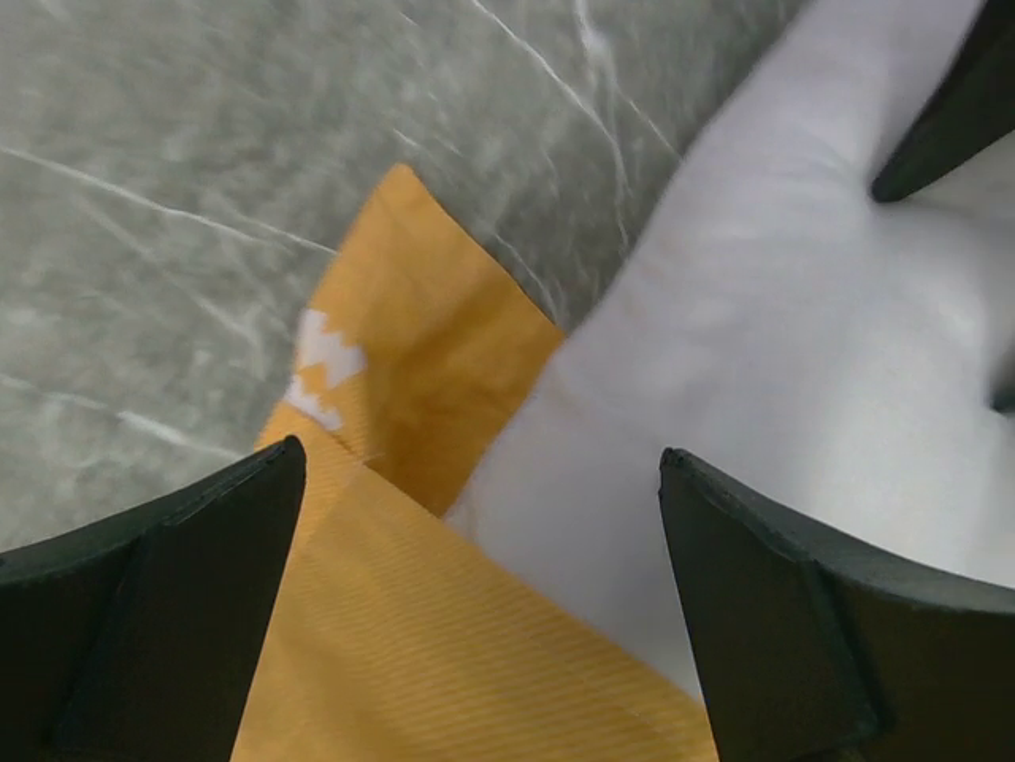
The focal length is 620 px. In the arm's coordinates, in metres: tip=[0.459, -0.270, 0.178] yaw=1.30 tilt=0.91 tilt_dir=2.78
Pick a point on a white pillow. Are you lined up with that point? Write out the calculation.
White pillow: at (795, 332)
Spot straight below the gripper: (459, 429)
Offset right in the image ~ 0.091 m
Offset up in the image ~ 0.034 m
Image right, in the arm's axes = (cos(yaw), sin(yaw)) = (cos(1.30), sin(1.30)) = (0.267, 0.964)
Image up, in the arm's axes = (-sin(yaw), cos(yaw)) = (-0.964, 0.267)
Move = offset right * image right + offset up * image up = 0.091 * (0.267, 0.964) + 0.034 * (-0.964, 0.267) = (-0.008, 0.097) m
New position = tip + move = (0.459, -0.270) + (-0.008, 0.097) = (0.451, -0.173) m
Distance to move = sqrt((-0.008)**2 + 0.097**2) = 0.097 m
Lined up (within 0.02 m)? 0.097 >= 0.02, so no
